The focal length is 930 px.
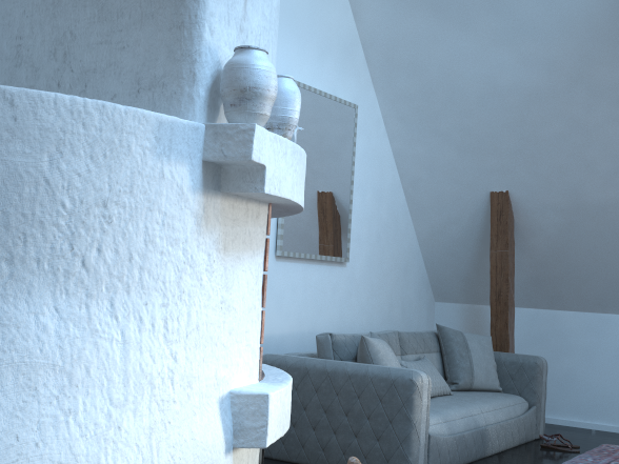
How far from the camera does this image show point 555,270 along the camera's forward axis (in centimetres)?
767

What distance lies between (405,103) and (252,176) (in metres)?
4.21

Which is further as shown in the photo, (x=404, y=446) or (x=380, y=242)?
(x=380, y=242)

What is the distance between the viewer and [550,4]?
20.7 feet

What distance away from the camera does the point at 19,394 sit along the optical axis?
2590mm

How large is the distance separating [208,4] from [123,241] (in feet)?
3.03

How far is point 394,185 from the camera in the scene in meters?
7.70

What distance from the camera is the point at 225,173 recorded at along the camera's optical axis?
332 centimetres

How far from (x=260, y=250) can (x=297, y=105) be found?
1.92 feet

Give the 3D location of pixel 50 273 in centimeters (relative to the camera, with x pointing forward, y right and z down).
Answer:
(277, -78, 12)

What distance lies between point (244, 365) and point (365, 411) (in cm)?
180

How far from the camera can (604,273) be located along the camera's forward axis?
7.47m

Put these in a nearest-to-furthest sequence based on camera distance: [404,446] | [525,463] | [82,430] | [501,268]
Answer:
1. [82,430]
2. [404,446]
3. [525,463]
4. [501,268]

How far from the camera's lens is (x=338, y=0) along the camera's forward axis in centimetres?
684

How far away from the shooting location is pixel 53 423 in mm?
2616

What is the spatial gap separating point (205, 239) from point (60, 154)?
2.14 feet

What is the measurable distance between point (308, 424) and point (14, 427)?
3.00m

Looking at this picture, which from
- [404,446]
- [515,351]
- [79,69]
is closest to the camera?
[79,69]

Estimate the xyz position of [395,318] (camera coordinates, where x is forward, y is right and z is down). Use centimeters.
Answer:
(778, 71, 72)

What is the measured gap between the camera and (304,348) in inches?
258

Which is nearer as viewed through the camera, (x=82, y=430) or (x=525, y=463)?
(x=82, y=430)

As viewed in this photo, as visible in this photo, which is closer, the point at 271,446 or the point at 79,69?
the point at 79,69

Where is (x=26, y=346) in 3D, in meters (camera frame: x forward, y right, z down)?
(2.66, -0.82, 0.33)
